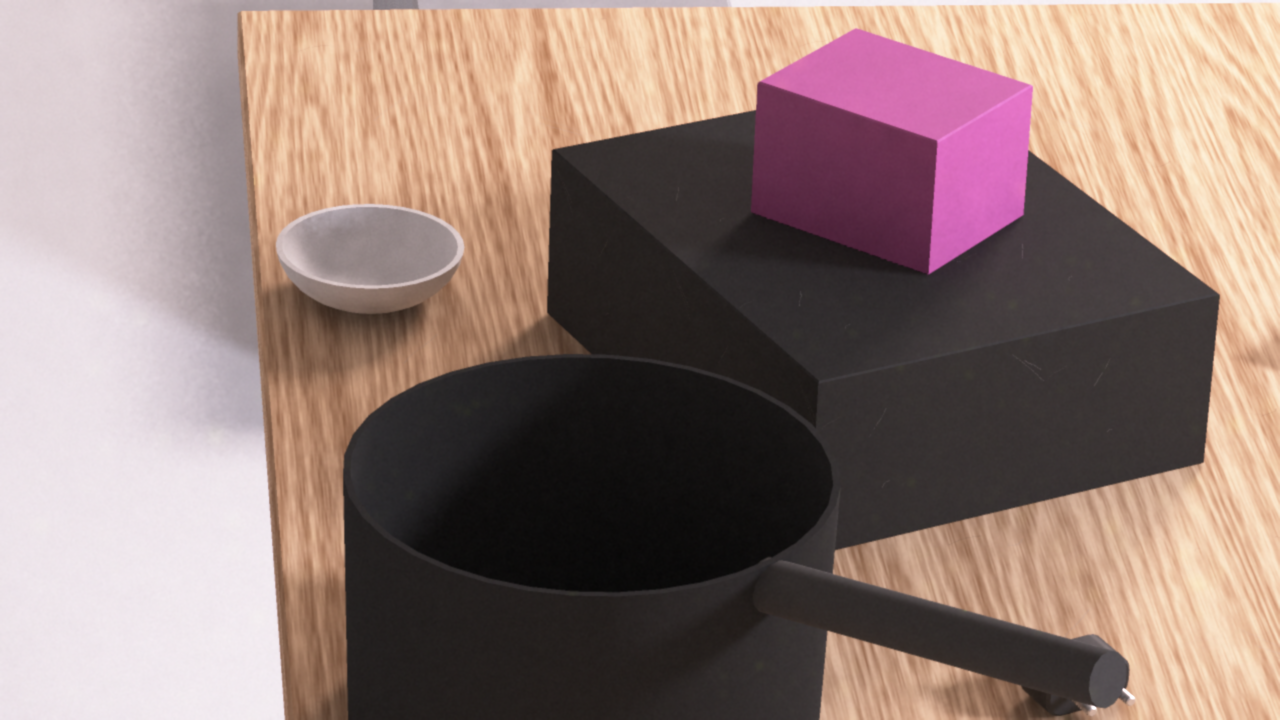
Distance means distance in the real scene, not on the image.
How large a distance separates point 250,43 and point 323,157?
0.142 m

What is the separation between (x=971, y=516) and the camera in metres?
2.287

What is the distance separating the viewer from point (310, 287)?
2.420 metres

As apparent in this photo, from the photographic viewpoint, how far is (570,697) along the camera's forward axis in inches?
79.23

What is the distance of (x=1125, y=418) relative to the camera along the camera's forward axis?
7.562 feet

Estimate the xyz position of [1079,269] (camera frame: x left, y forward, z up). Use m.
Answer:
(-0.197, 2.315, 0.040)

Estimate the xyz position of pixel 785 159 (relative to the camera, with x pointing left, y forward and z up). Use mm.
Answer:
(-65, 2330, 90)

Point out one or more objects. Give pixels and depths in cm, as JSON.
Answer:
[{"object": "pot", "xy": [624, 520], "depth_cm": 219.6}]

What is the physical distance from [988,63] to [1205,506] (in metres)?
0.474

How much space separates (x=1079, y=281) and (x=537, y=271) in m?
0.305

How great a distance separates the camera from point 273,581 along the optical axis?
3868 millimetres

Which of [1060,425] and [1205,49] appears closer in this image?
[1060,425]

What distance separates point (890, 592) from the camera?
6.493 ft

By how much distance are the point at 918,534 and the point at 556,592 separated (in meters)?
0.322

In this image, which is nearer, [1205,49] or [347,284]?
[347,284]

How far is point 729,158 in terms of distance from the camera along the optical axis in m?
2.404

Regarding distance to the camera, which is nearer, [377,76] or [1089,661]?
[1089,661]

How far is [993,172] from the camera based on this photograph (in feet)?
7.626
